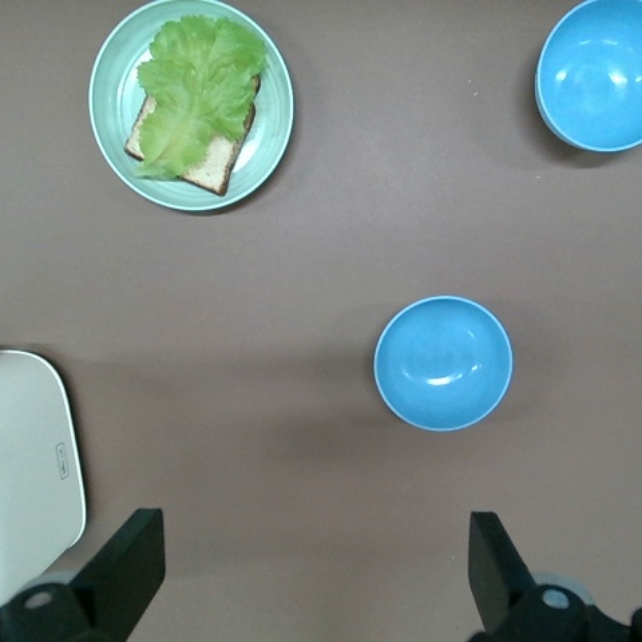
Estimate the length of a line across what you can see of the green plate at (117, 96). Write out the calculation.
Real span ≈ 19.8 cm
Opposite edges: (90, 105), (293, 105)
Apparent span = 293 - 90 = 203 px
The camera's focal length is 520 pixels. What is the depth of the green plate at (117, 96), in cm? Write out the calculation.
Distance from the camera = focal length * real span / apparent span = 520 * 19.8 / 203 = 50.7 cm
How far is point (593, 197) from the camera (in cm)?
52.4
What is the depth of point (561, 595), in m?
0.103
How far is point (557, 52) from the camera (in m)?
0.489
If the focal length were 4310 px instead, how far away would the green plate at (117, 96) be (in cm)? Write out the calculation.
Distance from the camera = focal length * real span / apparent span = 4310 * 19.8 / 203 = 420.4 cm
